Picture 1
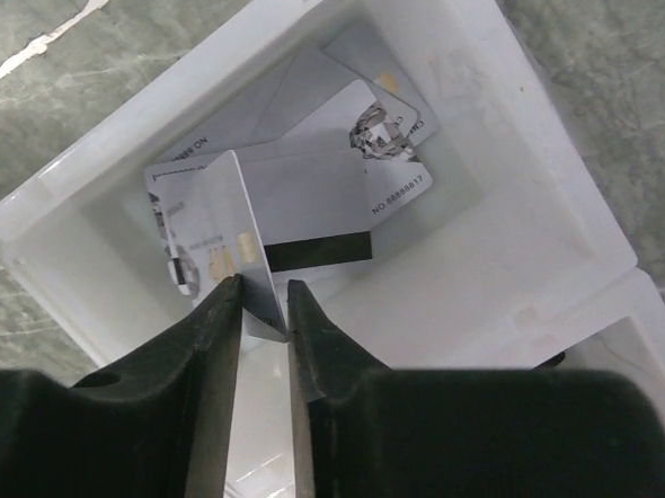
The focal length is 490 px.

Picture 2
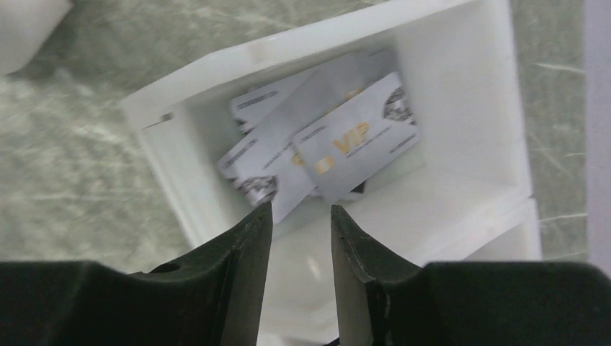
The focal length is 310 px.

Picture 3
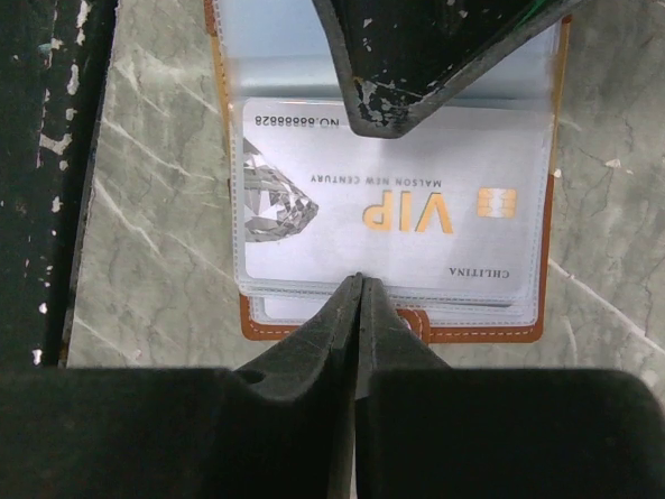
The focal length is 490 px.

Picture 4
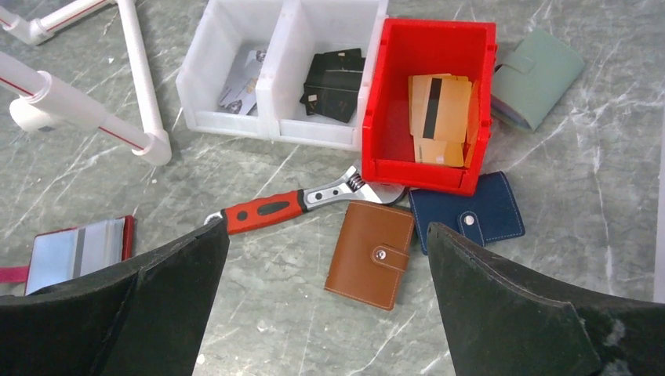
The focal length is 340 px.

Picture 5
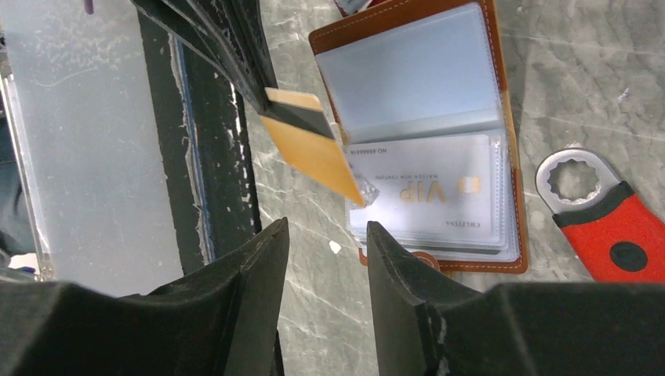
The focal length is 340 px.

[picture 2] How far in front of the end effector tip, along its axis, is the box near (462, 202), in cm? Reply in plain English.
Moving straight along its axis, the tool tip reaches the level of the box near (462, 202) after 1.9 cm.
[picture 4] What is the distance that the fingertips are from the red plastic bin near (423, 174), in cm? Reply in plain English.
The straight-line distance between the gripper tips and the red plastic bin near (423, 174) is 23.3 cm.
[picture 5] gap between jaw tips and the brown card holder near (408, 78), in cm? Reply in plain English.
The separation between the fingertips and the brown card holder near (408, 78) measures 9.1 cm.
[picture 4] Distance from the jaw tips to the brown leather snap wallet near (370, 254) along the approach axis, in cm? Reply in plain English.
The axial distance from the jaws to the brown leather snap wallet near (370, 254) is 9.4 cm.
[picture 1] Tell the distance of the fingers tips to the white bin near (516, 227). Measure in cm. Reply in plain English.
Straight-line range from the fingertips to the white bin near (516, 227): 9.5 cm.
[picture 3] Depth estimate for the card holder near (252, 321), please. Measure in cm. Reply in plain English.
Along the camera's viewing axis, the card holder near (252, 321) is 16.8 cm out.
